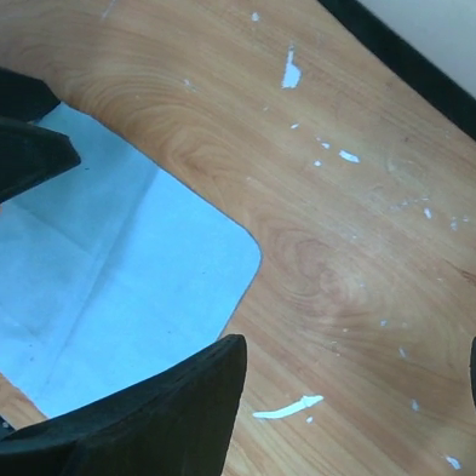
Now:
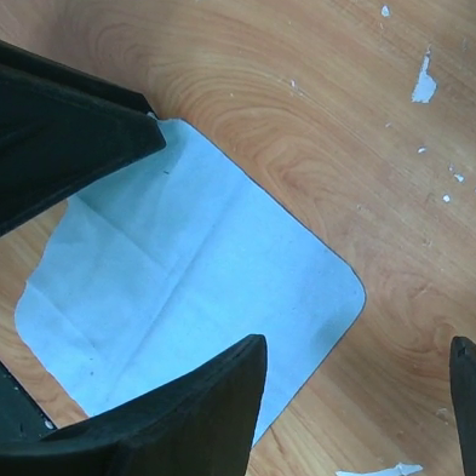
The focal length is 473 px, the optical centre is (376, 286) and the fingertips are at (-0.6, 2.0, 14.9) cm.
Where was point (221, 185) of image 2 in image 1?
[134, 175]
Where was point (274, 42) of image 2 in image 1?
[168, 50]
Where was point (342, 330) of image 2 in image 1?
[244, 285]
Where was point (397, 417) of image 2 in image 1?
[298, 355]
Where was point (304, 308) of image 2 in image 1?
[212, 271]
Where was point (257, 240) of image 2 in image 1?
[168, 218]
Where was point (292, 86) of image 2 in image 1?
[187, 85]
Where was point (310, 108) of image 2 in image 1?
[202, 101]
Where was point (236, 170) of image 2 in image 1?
[146, 159]
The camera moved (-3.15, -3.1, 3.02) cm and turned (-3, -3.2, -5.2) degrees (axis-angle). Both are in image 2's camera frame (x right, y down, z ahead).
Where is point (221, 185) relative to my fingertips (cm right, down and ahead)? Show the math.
Match in image 1: (134, 175)
Lens distortion: small
With the camera's turn undone = (134, 175) rotated by (3, 3.2, 5.2) degrees = (175, 132)
Shift in y = 132 − 185 = -53 px
Pixels from centre = 132 − 286 = -154 px
Depth = (focal length × move down − pixels from centre × move ahead) ÷ shift = (473 × (-3.1) − (-154) × 3.02) ÷ (-53) = (-1466.3 − (-465.08)) ÷ (-53) = -1001.22 ÷ (-53) = 18.9 cm
Right of the camera = (x − centre x) × depth ÷ focal length = (221 − 376) × 18.9 ÷ 473 = -6.2 cm
Down from the camera = (y − centre y) × depth ÷ focal length = (185 − 286) × 18.9 ÷ 473 = -4.0 cm
Offset = (right, down, depth) − fingertips = (-6.2, -4.0, 18.9) − (-0.6, 2.0, 14.9) = (-5.6, -6.0, 4.0) cm
Between the fingers? no
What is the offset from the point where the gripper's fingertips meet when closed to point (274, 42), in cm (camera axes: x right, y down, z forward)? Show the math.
Match in image 1: (168, 50)
Lens distortion: small
With the camera's turn undone = (168, 50) rotated by (3, 3.2, 5.2) degrees = (217, 7)
Shift in x = 217 − 274 = -57 px
Pixels from centre = 217 − 376 = -159 px
Depth = (focal length × move right − pixels from centre × move ahead) ÷ shift = (473 × (-3.15) − (-159) × 3.02) ÷ (-57) = (-1489.95 − (-480.18)) ÷ (-57) = -1009.77 ÷ (-57) = 17.7 cm
Right of the camera = (x − centre x) × depth ÷ focal length = (274 − 376) × 17.7 ÷ 473 = -3.8 cm
Down from the camera = (y − centre y) × depth ÷ focal length = (42 − 286) × 17.7 ÷ 473 = -9.1 cm
Offset = (right, down, depth) − fingertips = (-3.8, -9.1, 17.7) − (-0.6, 2.0, 14.9) = (-3.2, -11.1, 2.8) cm
Between the fingers? no
